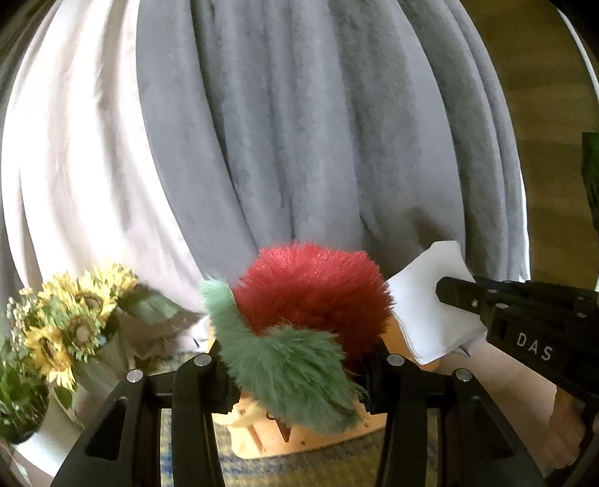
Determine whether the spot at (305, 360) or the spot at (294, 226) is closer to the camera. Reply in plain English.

For the spot at (305, 360) versus the spot at (294, 226), closer to the camera is the spot at (305, 360).

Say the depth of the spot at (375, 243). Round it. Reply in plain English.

The spot at (375, 243) sits 18 inches from the camera.

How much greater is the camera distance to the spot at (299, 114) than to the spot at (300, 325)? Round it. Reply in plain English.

Subtracting the depth of the spot at (300, 325) from that of the spot at (299, 114) gives 10 inches.

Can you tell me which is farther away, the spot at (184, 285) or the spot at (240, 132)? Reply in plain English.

Comparing the spot at (240, 132) and the spot at (184, 285), the more distant object is the spot at (184, 285).

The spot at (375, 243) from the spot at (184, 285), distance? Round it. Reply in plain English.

distance from the spot at (375, 243) to the spot at (184, 285) is roughly 16 inches

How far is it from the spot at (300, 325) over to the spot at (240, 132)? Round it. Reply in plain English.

A straight line from the spot at (300, 325) to the spot at (240, 132) would be 13 inches long.

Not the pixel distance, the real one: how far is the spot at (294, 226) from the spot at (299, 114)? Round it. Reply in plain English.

Measured point to point, the spot at (294, 226) and the spot at (299, 114) are 7 inches apart.

